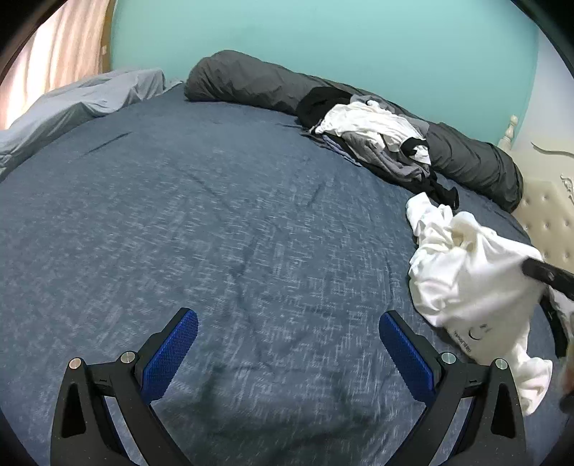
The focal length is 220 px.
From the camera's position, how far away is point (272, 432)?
0.132 meters

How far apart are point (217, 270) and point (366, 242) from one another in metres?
0.216

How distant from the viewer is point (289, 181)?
393mm

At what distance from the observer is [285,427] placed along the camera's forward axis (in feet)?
0.450

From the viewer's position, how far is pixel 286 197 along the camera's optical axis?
353 millimetres

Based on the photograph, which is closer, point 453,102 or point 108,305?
point 108,305

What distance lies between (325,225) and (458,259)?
0.204 m

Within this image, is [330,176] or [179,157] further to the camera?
[330,176]

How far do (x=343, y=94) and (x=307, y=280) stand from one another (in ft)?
2.476

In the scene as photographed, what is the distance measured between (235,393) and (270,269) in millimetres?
139

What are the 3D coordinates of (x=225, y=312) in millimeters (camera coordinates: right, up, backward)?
(-61, -66, -203)

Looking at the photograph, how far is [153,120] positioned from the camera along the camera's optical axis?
524 millimetres

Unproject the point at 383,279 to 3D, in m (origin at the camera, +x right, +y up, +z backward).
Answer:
(0.128, -0.047, -0.276)

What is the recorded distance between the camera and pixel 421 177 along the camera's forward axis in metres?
0.565

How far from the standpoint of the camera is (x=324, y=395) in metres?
0.167

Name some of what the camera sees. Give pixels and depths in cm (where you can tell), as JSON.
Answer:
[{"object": "turquoise wall", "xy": [323, 36]}, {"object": "pale grey pillow", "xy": [90, 97]}, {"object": "long dark grey rolled duvet", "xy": [251, 82], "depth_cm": 68.2}, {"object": "cream tufted headboard", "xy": [545, 215]}, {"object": "white shirt", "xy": [466, 272], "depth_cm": 21.5}]

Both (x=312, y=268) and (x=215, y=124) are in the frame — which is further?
(x=215, y=124)

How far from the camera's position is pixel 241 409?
0.143 m
